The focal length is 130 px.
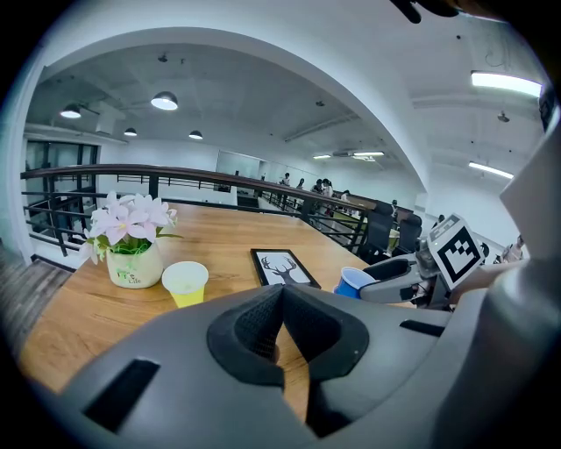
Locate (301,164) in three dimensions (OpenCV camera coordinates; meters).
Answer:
(0.942, -2.658, 5.810)

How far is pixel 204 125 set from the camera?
3950mm

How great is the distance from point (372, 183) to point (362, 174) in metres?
0.61

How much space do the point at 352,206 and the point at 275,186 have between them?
1085mm

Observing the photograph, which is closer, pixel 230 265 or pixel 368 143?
pixel 230 265

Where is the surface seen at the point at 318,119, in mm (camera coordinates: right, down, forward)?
(1216, -3282, 3556)

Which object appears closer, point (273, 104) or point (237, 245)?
point (237, 245)

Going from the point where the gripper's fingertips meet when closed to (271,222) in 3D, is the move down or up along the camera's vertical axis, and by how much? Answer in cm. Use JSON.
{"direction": "up", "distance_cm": 5.1}

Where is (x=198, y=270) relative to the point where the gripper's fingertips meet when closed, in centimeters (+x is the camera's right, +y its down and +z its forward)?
(-14.9, 3.0, 8.9)

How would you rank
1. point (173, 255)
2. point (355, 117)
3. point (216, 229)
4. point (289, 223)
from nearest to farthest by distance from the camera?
1. point (173, 255)
2. point (216, 229)
3. point (289, 223)
4. point (355, 117)

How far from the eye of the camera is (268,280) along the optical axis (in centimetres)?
31.5

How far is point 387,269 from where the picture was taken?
0.21 meters

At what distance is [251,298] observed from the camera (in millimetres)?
82

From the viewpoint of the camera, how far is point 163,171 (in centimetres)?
68.5

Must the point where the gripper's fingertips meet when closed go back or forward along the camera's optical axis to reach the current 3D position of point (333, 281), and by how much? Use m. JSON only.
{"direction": "forward", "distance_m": 0.268}

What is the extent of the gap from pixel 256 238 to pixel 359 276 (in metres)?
0.42

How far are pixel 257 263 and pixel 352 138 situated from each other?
5.47m

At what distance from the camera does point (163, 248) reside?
313 millimetres

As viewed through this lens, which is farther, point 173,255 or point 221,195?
point 221,195

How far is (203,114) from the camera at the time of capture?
11.936 feet

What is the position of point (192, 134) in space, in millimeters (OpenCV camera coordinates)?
(-3237, -3207, 3817)

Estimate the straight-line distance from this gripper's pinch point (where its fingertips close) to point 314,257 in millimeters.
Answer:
426

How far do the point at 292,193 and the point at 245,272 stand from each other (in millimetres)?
902

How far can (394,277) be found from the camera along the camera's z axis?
0.15m

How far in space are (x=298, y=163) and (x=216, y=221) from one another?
19.548 feet

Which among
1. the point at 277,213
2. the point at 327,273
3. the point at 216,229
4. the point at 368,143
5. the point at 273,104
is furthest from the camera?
the point at 368,143

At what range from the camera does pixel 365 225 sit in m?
2.01
